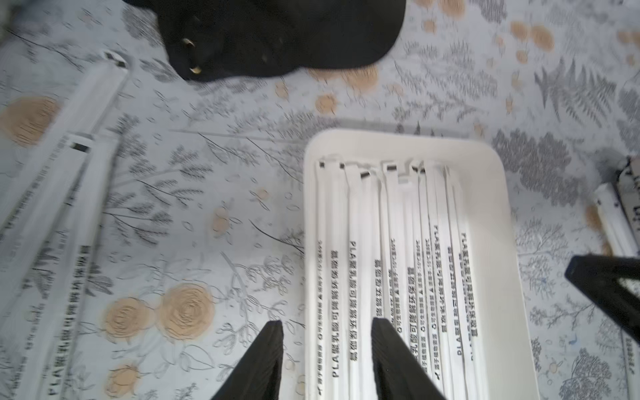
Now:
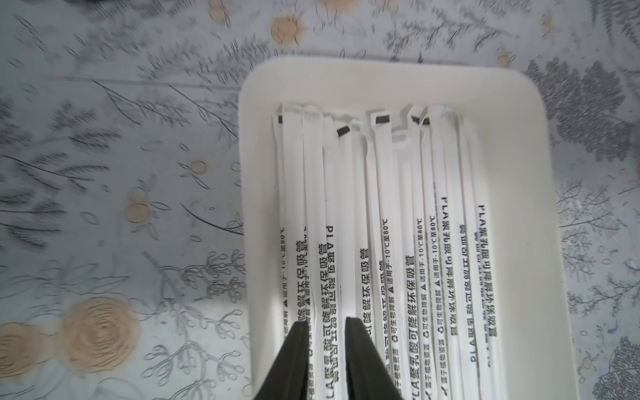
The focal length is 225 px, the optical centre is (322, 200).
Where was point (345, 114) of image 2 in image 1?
[366, 162]
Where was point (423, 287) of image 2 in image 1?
[420, 292]
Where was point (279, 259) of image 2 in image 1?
[317, 264]
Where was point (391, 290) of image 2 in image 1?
[397, 292]
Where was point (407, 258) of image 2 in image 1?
[409, 269]
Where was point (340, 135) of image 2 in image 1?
[363, 178]
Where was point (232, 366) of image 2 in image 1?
hidden
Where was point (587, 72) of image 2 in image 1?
[541, 140]
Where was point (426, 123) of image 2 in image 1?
[422, 171]
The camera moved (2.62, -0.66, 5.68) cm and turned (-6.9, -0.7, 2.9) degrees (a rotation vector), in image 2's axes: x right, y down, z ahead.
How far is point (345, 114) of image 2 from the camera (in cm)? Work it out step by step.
In image 1: (366, 162)
Lens distortion: small
Without the rotation = (366, 162) rotated by (6.9, 0.7, -2.9) degrees = (367, 131)
Parallax in x = 367 − 345 = 22 px
Pixels from centre = 367 − 322 = 45 px
Depth = (focal length × move right − pixels from centre × move ahead) / parallax = (225 × 2.62 − 45 × 5.68) / 22 = (589.5 − 255.6) / 22 = 333.9 / 22 = 15.2 cm
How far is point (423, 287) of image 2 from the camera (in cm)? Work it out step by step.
In image 1: (420, 292)
Lens distortion: small
Without the rotation = (420, 292) rotated by (6.9, 0.7, -2.9) degrees = (423, 257)
Parallax in y = 257 − 287 = -30 px
Pixels from centre = 257 − 200 = 57 px
Depth = (focal length × move down − pixels from centre × move ahead) / parallax = (225 × (-0.66) − 57 × 5.68) / (-30) = (-148.5 − 323.76) / (-30) = -472.26 / (-30) = 15.7 cm
